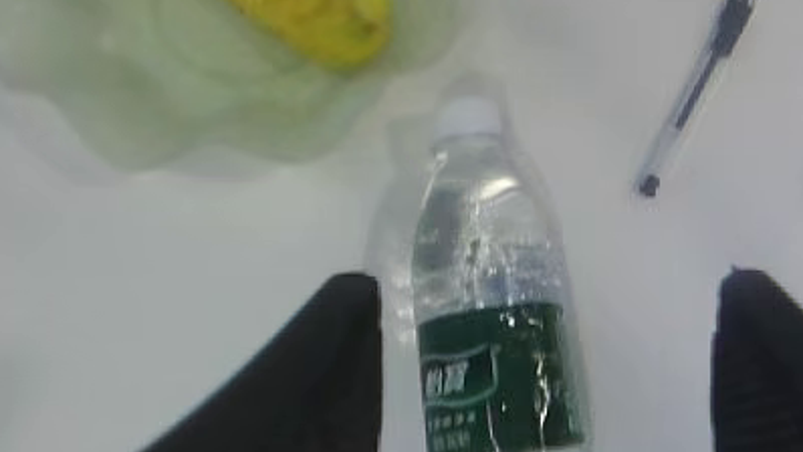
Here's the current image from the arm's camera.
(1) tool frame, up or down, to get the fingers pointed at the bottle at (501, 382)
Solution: Down
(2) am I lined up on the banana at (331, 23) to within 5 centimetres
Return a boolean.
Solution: False
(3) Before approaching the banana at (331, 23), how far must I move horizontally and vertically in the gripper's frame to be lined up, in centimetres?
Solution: 9.1 centimetres to the left, 5.8 centimetres down
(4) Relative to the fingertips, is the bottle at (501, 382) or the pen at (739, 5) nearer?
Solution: The bottle
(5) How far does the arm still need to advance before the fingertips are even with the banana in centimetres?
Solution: Approx. 30.9 centimetres
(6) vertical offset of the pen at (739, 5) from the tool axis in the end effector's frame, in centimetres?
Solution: 6.9 centimetres down
